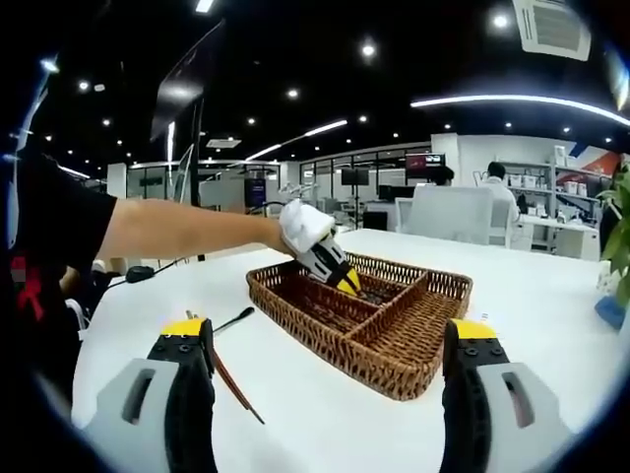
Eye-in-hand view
**Question:** Which is closer to where the photo was taken from, pixel 215,162 or the brown wicker cutlery basket at 394,365?
**Answer:** Closer: the brown wicker cutlery basket at 394,365

**Question:** How far does the camera sit from pixel 199,359?
**Answer:** Estimated at 6.2 cm.

**Question:** Pixel 290,384 is how far from the camera?
**Answer:** It's roughly 17.6 cm from the lens.

